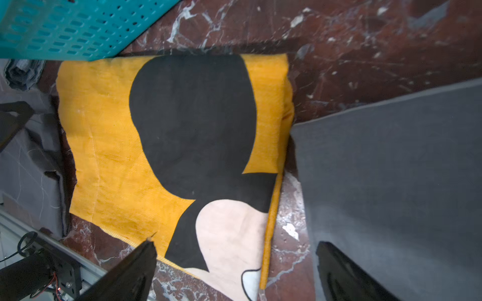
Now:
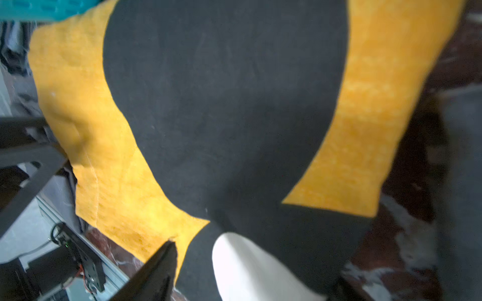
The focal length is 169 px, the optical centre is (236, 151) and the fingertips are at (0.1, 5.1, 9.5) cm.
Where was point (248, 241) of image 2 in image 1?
[226, 200]
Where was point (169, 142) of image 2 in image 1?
[169, 148]
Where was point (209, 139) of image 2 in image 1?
[198, 145]
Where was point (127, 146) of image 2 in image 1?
[134, 151]
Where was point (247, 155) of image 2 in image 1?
[221, 156]
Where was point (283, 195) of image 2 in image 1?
[242, 170]
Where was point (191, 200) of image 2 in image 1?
[182, 186]
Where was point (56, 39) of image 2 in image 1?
[87, 73]
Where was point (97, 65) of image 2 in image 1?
[124, 96]
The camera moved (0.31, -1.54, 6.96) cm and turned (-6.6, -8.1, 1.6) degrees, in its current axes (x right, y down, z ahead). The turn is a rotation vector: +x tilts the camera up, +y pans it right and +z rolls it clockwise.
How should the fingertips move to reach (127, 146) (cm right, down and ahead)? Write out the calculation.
In image 1: (134, 151)
Lens distortion: small
Corrected for the turn = (134, 151) rotated by (6.6, 8.1, -1.6) degrees = (164, 134)
Shift in x = 164 - 127 = 37 px
Pixels from centre = 164 - 236 = -72 px
Depth = (focal length · move right - pixels from centre · move ahead) / shift = (169 · 0.31 - (-72) · 6.96) / 37 = (52.39 - (-501.12)) / 37 = 553.51 / 37 = 15.0 cm
Right of the camera = (x - centre x) · depth / focal length = (127 - 236) · 15.0 / 169 = -9.7 cm
Down from the camera = (y - centre y) · depth / focal length = (146 - 151) · 15.0 / 169 = -0.4 cm
Offset = (right, down, depth) - fingertips = (-9.7, -0.4, 15.0) - (0.1, 5.1, 9.5) = (-9.8, -5.5, 5.5) cm
If I closed now, would that point be between the fingertips? no
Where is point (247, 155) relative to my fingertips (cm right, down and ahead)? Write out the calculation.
In image 1: (221, 156)
Lens distortion: small
Corrected for the turn = (221, 156) rotated by (6.6, 8.1, -1.6) degrees = (245, 137)
Shift in y = 137 - 155 = -18 px
Pixels from centre = 137 - 151 = -14 px
Depth = (focal length · move down - pixels from centre · move ahead) / shift = (169 · (-1.54) - (-14) · 6.96) / (-18) = (-260.26 - (-97.44)) / (-18) = -162.82 / (-18) = 9.0 cm
Right of the camera = (x - centre x) · depth / focal length = (247 - 236) · 9.0 / 169 = 0.6 cm
Down from the camera = (y - centre y) · depth / focal length = (155 - 151) · 9.0 / 169 = 0.2 cm
Offset = (right, down, depth) - fingertips = (0.6, 0.2, 9.0) - (0.1, 5.1, 9.5) = (0.5, -4.9, -0.5) cm
If I closed now, would that point be between the fingertips? no
